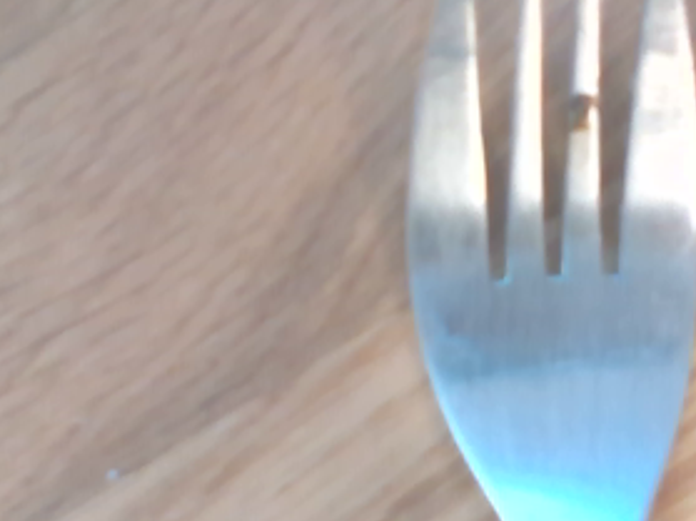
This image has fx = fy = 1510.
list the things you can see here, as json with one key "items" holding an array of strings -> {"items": ["metal fork", "wood-grain surface", "small dark brown spot on a tine", "tiny pale speck on the surface"]}
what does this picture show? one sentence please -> a blurry close-up of a shiny metal fork over a brown wood-grain surface, with the tips of its tines and its handle out of frame.
Tell me the distance from the viewpoint to the fork at (555, 370). -> 5.7 inches.
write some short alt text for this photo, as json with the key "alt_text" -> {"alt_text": "close-up of a silver fork on a brown wood-grain surface"}
I want to know how far the fork at (555, 370) is from the spot at pixel (280, 223). -> 1.2 inches.
